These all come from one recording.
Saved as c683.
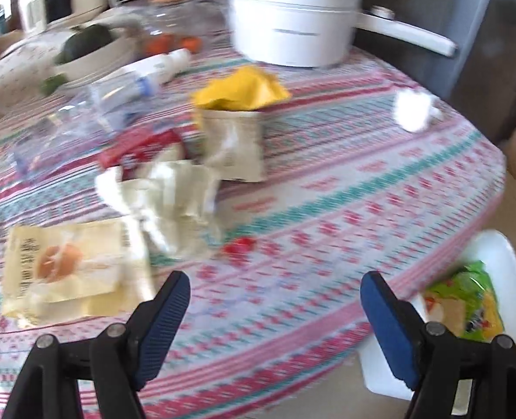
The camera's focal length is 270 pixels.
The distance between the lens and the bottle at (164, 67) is 0.348 metres.
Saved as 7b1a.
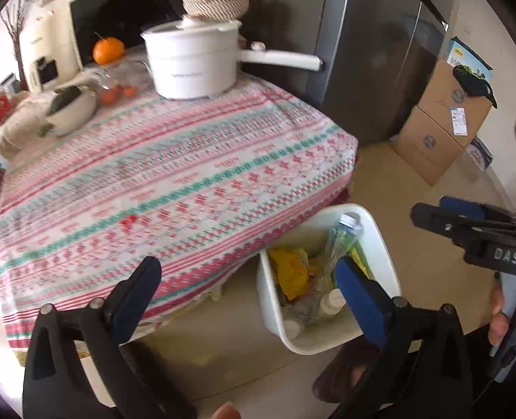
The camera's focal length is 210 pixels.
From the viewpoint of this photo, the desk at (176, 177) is 0.302 metres away.
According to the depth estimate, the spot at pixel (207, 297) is 0.492 metres from the camera.
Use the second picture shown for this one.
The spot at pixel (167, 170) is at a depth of 0.307 metres.
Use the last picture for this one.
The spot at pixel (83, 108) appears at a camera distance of 0.337 metres.
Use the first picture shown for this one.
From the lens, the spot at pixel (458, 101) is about 0.456 metres away.
